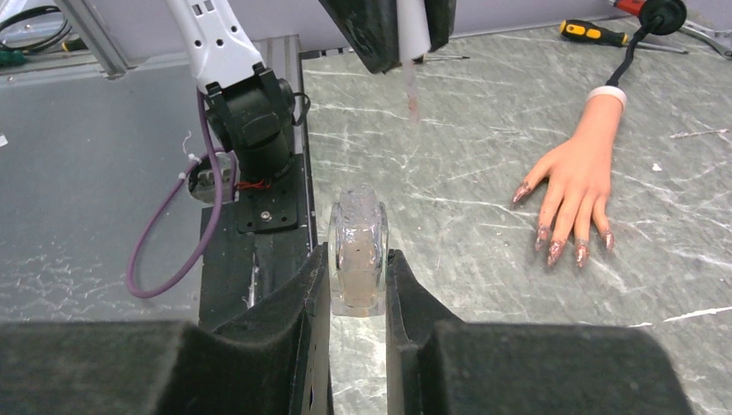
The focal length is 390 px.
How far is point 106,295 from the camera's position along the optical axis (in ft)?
1.38

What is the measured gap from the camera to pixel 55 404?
0.03 meters

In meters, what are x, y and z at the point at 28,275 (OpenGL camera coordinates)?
(-0.379, -0.076, -0.440)

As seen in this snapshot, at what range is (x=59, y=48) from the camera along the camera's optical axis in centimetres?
70.0

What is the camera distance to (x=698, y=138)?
49.8 cm

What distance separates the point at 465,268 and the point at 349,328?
14.20 inches

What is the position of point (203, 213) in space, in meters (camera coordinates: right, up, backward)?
(-0.196, -0.008, -0.471)

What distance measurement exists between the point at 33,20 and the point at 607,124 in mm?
1026

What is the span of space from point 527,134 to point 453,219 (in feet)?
0.58

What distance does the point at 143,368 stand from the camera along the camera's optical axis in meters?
0.03

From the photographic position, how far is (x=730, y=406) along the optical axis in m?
0.33

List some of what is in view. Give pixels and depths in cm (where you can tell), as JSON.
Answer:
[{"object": "yellow-and-black screwdriver", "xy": [603, 33], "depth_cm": 60.7}, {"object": "thin pink-tipped brush", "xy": [409, 94]}]

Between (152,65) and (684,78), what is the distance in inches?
33.19

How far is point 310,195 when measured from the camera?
0.48 m

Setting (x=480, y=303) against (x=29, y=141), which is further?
(x=29, y=141)

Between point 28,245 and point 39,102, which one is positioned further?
point 39,102

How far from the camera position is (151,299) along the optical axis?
16.30 inches

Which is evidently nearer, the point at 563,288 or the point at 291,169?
the point at 563,288
